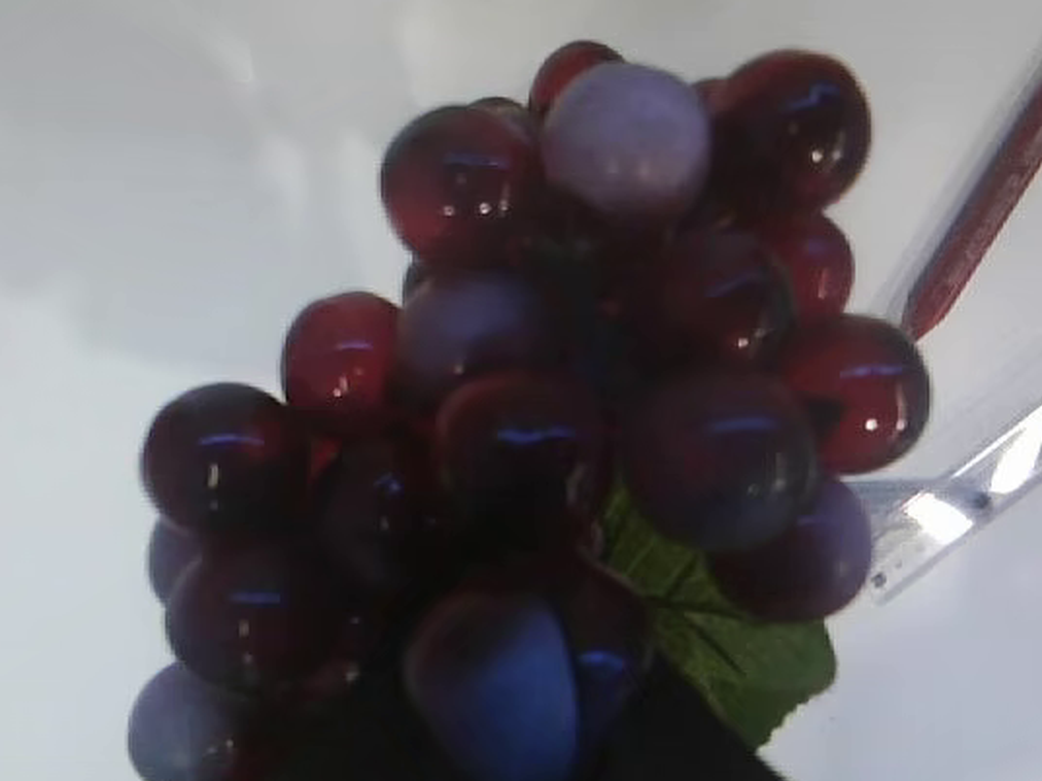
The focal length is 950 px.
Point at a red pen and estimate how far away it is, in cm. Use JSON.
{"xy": [1013, 171], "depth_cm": 34.2}
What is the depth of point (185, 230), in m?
0.29
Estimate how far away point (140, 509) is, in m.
0.30
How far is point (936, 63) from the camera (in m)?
0.34
